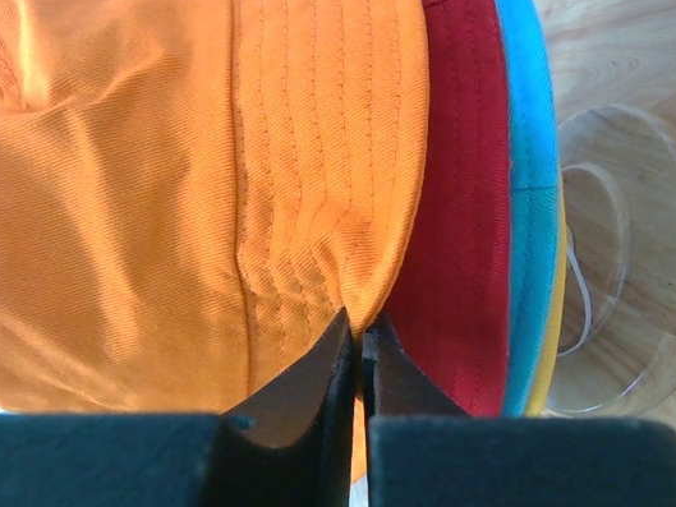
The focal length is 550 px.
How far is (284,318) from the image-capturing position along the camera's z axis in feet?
0.50

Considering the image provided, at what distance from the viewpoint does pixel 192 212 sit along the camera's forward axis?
0.517 ft

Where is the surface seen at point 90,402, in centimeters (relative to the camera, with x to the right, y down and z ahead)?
(-7.8, 4.7, 18.0)

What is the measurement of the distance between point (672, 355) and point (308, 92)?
0.580 feet

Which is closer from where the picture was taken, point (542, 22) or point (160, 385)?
point (160, 385)

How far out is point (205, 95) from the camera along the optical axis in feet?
0.51

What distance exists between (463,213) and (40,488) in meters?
0.12

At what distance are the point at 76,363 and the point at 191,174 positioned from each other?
6.7 centimetres

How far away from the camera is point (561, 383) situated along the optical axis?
258mm

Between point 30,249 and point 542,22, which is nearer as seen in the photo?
point 30,249

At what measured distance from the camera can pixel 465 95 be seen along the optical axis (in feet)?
0.46

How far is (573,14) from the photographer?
0.33 meters

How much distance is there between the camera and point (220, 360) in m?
0.16

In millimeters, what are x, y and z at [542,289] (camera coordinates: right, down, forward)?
(55, 10, 143)

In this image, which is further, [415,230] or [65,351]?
[65,351]

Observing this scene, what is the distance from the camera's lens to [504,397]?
5.79 inches

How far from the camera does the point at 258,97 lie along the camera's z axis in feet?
0.49

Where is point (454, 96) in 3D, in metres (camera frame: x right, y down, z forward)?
(0.031, -0.041, 0.141)

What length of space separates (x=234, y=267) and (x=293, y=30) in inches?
2.61

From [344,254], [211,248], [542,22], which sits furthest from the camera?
[542,22]

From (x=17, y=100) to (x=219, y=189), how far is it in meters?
0.07

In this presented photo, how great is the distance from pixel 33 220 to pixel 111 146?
1.24 inches

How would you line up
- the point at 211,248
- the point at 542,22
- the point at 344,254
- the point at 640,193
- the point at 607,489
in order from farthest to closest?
the point at 542,22 > the point at 640,193 > the point at 211,248 > the point at 344,254 > the point at 607,489
